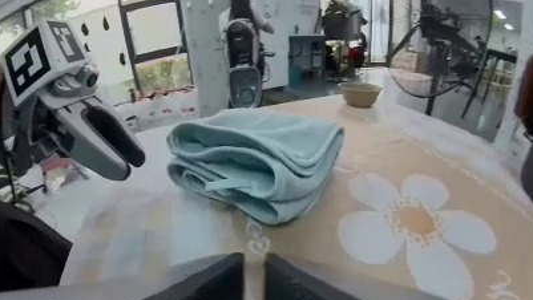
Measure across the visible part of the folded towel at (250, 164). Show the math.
True size ~ 16.6 cm
Opposite edges: (170, 152), (328, 177)
Apparent size = sqrt((328 - 170)**2 + (177 - 152)**2) = 160 px
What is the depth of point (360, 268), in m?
0.14
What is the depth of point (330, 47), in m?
3.38
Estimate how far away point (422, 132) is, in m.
0.34
